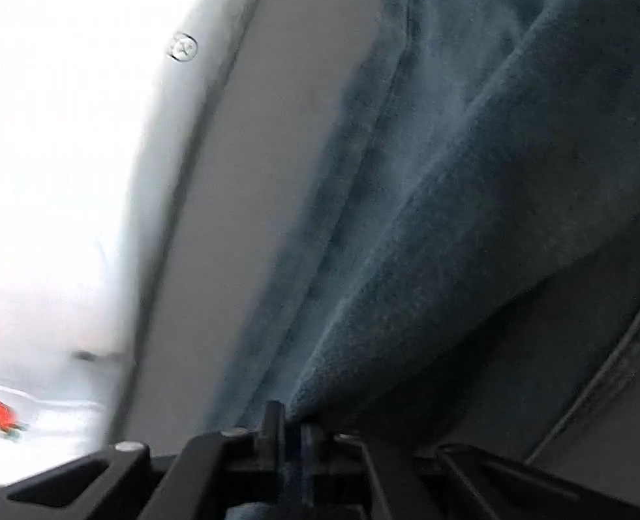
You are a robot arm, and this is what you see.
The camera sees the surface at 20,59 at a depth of 15.3 in.
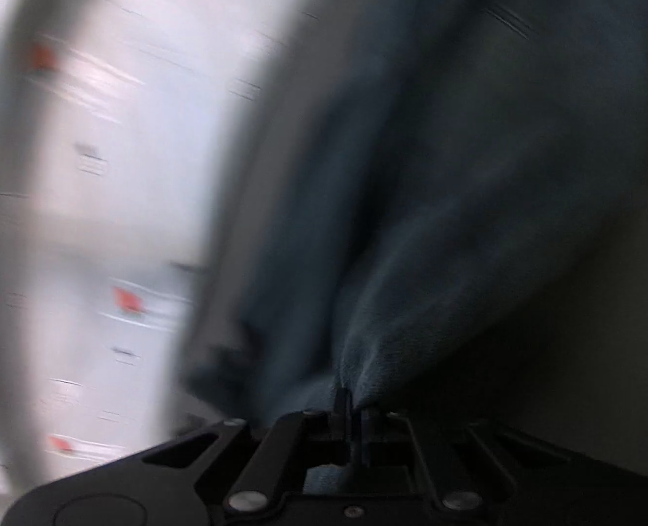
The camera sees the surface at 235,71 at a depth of 23.7 in.
